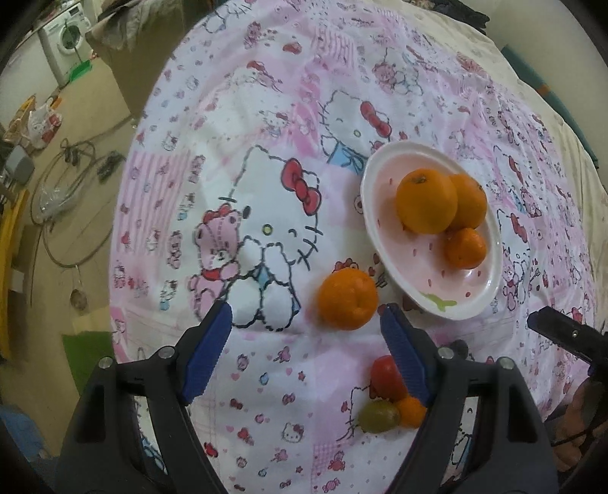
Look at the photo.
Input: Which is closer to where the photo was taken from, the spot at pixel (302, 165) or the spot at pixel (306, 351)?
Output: The spot at pixel (306, 351).
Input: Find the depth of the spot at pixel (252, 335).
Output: 145 mm.
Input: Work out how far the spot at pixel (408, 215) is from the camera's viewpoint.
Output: 193 mm.
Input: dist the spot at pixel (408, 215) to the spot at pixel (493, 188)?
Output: 206 mm.
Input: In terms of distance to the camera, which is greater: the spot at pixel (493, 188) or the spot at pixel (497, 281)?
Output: The spot at pixel (493, 188).
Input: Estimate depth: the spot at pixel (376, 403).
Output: 143 mm.
